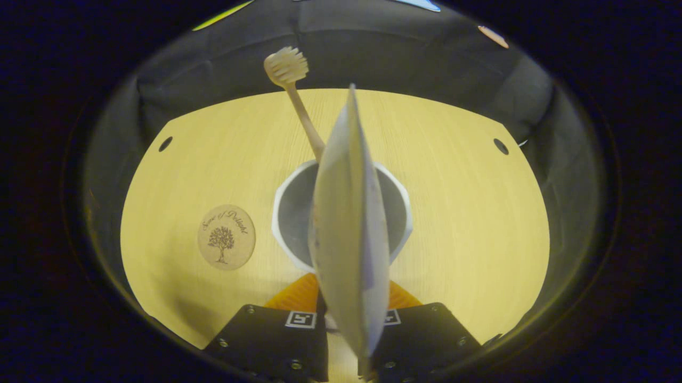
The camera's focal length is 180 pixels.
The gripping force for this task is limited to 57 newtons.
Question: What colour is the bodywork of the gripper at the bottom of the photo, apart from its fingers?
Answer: The bodywork of the gripper is black.

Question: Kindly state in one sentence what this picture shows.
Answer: The picture shows a gripper holding a pale, flat packet-like object above a table on which there are a grey container, a brush and a round disc with a tree design.

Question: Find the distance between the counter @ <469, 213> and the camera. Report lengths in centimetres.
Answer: 19

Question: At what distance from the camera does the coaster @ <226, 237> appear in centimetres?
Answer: 16

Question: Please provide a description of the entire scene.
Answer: A gripper holds a thin, pale packet-like object upright in front of a grey container with a light rim, and a brush with a wooden-looking handle extends beyond the container. A round, tan disc bearing a printed tree and lettering lies to the left on a light, yellowish table. Dark material surrounds the far side of the table, and the corners of the view are black.

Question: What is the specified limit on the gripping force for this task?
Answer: The gripping force is limited to 57 newtons.

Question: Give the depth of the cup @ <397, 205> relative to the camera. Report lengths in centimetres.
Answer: 10

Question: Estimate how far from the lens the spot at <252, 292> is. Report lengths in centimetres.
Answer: 14

